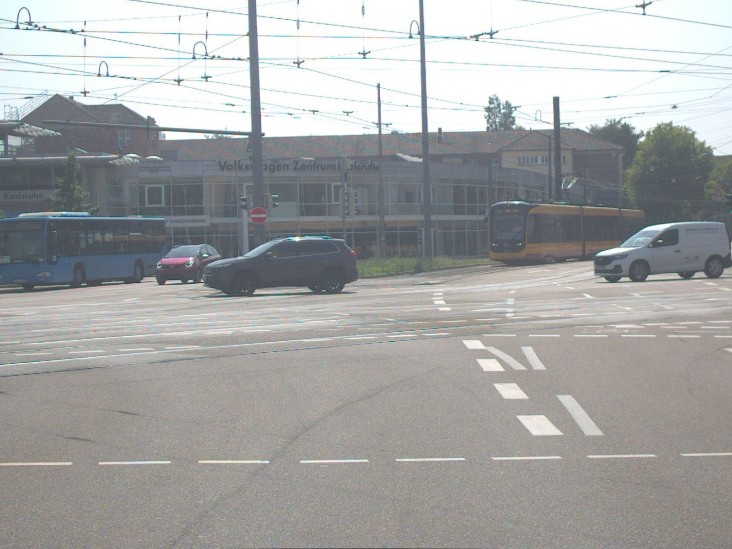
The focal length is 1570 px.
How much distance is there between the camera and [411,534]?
8423 millimetres

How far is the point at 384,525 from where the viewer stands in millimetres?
8660

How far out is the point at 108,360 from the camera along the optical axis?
65.6 ft

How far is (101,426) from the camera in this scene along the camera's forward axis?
13.4 metres

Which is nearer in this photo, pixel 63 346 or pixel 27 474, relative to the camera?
pixel 27 474

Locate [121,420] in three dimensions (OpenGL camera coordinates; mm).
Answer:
(-2152, -1276, -13814)

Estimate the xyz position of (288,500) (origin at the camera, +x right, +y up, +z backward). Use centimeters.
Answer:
(-47, -136, -950)

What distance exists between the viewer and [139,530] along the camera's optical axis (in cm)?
853

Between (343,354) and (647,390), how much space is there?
524 cm

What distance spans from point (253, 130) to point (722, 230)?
1681cm

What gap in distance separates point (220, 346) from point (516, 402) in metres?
8.08

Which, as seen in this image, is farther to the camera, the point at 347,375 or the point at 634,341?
the point at 634,341

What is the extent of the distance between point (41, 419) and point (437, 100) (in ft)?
211

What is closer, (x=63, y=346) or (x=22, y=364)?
(x=22, y=364)

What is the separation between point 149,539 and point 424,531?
58.1 inches

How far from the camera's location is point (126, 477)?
1050 cm

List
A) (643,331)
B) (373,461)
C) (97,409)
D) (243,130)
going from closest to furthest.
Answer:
(373,461) < (97,409) < (643,331) < (243,130)

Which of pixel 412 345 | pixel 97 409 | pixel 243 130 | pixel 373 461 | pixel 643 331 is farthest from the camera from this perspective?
pixel 243 130

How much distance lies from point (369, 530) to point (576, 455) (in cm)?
359

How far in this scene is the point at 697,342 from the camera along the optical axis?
22.6 meters

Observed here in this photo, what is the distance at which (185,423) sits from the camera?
13.5m

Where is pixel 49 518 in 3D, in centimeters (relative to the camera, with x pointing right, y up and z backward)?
(-176, -135, -871)

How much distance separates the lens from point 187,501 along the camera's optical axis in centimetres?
932
